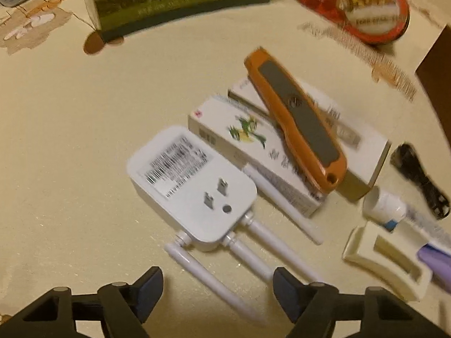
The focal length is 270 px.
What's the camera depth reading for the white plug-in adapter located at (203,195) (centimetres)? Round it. 18 cm
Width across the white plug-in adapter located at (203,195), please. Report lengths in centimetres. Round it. 6 cm
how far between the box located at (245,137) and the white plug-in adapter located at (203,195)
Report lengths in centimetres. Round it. 6 cm
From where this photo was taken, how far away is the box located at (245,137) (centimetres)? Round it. 20 cm
